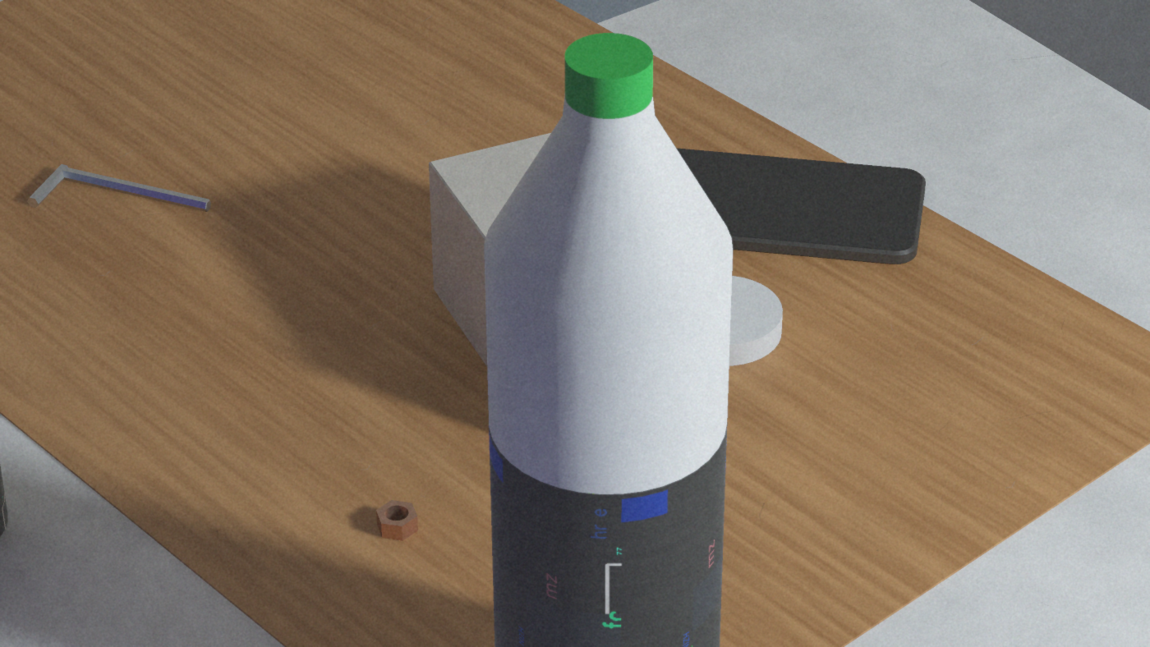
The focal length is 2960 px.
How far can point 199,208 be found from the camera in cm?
147.9

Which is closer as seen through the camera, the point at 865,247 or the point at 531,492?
the point at 531,492

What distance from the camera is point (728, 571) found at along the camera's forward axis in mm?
1258

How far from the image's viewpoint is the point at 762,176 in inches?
58.57

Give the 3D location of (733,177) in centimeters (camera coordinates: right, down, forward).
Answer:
(7.9, -7.3, 148.7)

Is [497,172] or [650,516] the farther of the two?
[497,172]

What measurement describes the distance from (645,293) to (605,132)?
2.25 inches

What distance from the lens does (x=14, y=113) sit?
1.554 m

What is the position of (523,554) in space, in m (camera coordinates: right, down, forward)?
(-0.019, 0.085, 1.092)

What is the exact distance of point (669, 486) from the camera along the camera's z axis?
1063mm

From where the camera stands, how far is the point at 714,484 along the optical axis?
1.085 m

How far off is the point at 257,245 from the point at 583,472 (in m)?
0.442

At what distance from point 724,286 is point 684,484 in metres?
0.078

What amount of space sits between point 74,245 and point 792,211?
0.354 metres

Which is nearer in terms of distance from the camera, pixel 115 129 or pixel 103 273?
pixel 103 273

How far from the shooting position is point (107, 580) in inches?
49.50

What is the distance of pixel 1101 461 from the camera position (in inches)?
51.87
